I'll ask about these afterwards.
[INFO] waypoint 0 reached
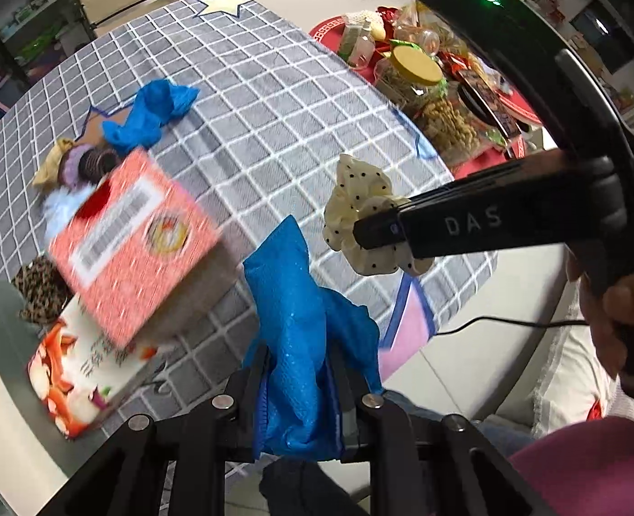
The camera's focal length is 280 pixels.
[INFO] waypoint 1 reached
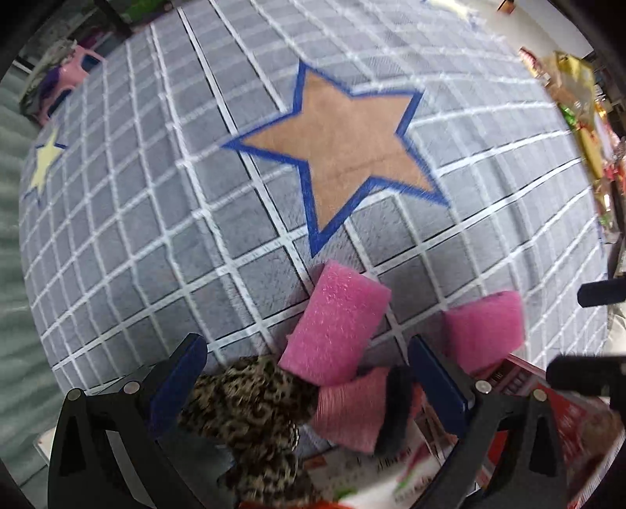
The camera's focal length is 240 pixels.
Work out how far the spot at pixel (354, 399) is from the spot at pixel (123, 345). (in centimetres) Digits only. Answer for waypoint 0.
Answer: 10.7
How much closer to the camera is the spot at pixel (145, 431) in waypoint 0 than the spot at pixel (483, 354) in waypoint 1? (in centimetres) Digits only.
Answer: 7.0
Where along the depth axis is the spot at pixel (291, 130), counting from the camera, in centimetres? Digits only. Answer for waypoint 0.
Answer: 30.6
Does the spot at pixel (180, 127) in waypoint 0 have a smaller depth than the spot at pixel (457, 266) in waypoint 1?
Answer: no
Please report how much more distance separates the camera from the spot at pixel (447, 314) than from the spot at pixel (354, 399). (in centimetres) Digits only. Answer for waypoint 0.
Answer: 21.9
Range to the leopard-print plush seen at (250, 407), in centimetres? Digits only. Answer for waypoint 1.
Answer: 12.2
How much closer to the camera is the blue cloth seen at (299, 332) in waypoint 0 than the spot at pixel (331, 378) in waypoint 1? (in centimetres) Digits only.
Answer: 2.9
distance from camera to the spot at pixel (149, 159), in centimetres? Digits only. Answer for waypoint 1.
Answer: 15.3
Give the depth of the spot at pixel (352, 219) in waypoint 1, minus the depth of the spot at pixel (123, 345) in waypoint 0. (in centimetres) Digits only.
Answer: 4.4
